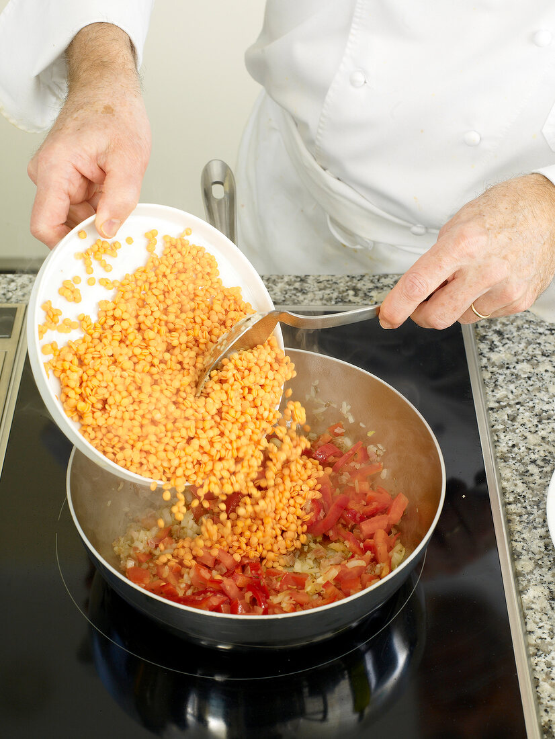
<question>How far back from the lens is the spot at pixel column 89, row 371? Tell me briefly.</question>
<answer>Roughly 63.7 centimetres.</answer>
<question>Tell me the distance from the camera to the white ceramic bowl at column 96, row 292. Tell me briefly.</question>
<answer>Close to 66.5 centimetres.</answer>
<question>Is it more than 100 centimetres from the camera to the spot at pixel column 504, row 512? True or false?</question>
<answer>False.</answer>
<question>Let me know the depth of the spot at pixel column 418, row 442. Answer in a sentence.</question>
<answer>The camera is 73.5 centimetres from the spot at pixel column 418, row 442.</answer>
<question>What's the straight distance from the white ceramic bowl at column 96, row 292 over to the spot at pixel column 81, row 615? Tell me briefly.</question>
<answer>Straight line: 22.4 centimetres.</answer>
<question>How much is the distance from the spot at pixel column 504, row 512 to the spot at pixel column 89, row 371? Tell me briefly.</question>
<answer>Close to 31.8 centimetres.</answer>
